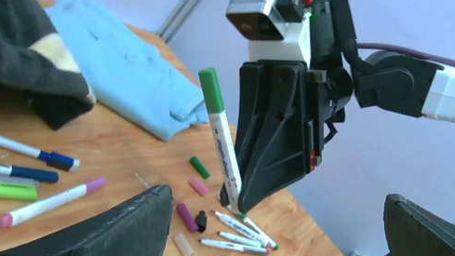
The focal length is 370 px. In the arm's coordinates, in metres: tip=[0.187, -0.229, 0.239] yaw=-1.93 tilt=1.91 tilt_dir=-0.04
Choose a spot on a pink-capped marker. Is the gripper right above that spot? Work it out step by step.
Pink-capped marker: at (13, 218)
Where the gripper would land: below the image
Error right in the image ≈ -0.103 m
Error up in the image ≈ 0.126 m
Image right, in the arm's axes = (cos(yaw), sin(yaw)) = (cos(-1.93), sin(-1.93)) = (-0.352, -0.936)
Image up, in the arm's axes = (-sin(yaw), cos(yaw)) = (0.936, -0.352)
Move = error right * image right + error up * image up = -0.103 * (-0.352, -0.936) + 0.126 * (0.936, -0.352) = (0.154, 0.052) m
Goal = tip + move = (0.187, -0.229) + (0.154, 0.052) = (0.341, -0.177) m
Length of the move = sqrt(0.154^2 + 0.052^2) = 0.163 m
Lined up (within 0.02 m)? 0.163 >= 0.02, so no
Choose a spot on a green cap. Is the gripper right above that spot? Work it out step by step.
Green cap: at (209, 81)
Where the gripper would land: below the image
Error right in the image ≈ -0.050 m
Error up in the image ≈ 0.114 m
Image right, in the arm's axes = (cos(yaw), sin(yaw)) = (cos(-1.93), sin(-1.93)) = (-0.352, -0.936)
Image up, in the arm's axes = (-sin(yaw), cos(yaw)) = (0.936, -0.352)
Move = error right * image right + error up * image up = -0.050 * (-0.352, -0.936) + 0.114 * (0.936, -0.352) = (0.124, 0.007) m
Goal = tip + move = (0.187, -0.229) + (0.124, 0.007) = (0.311, -0.222) m
Length of the move = sqrt(0.124^2 + 0.007^2) = 0.124 m
Lined up (within 0.02 m)? 0.124 >= 0.02, so no
